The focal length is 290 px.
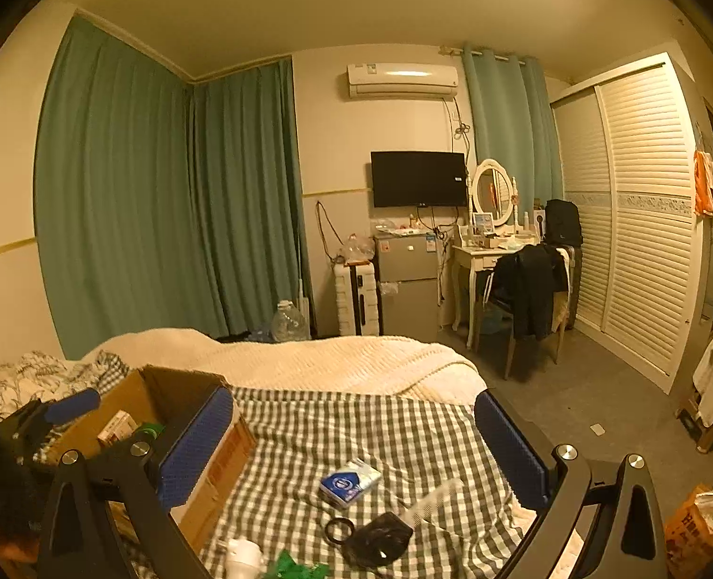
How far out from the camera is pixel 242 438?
0.398 metres

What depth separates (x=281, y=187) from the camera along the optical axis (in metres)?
2.227

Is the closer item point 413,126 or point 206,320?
point 413,126

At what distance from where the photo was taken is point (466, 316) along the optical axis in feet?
7.230

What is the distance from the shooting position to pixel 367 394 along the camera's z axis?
1.785ft

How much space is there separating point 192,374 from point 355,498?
315 mm

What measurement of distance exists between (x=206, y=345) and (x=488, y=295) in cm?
158.9

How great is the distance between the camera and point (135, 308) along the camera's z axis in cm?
136.1

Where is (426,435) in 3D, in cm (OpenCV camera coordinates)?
(11.1, 22.8, 40.8)

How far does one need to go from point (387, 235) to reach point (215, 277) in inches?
60.86

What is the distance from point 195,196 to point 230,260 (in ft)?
2.188

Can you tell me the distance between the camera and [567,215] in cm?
190.8

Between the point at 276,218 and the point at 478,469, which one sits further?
the point at 276,218

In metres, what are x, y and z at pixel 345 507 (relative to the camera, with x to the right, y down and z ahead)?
(-0.015, 0.288, 0.309)

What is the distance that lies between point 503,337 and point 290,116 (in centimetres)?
245.3

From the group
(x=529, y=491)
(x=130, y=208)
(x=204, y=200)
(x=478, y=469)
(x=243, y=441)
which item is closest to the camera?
(x=529, y=491)

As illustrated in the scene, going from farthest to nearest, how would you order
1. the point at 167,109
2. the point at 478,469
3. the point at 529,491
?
the point at 167,109 → the point at 478,469 → the point at 529,491

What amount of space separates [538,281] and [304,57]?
2.462m

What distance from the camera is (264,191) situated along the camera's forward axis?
2.225 m

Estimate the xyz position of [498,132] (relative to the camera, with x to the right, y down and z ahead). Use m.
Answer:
(1.184, -1.323, 1.980)

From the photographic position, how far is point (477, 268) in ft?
6.116

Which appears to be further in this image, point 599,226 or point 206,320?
point 206,320

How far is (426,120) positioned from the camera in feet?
6.702
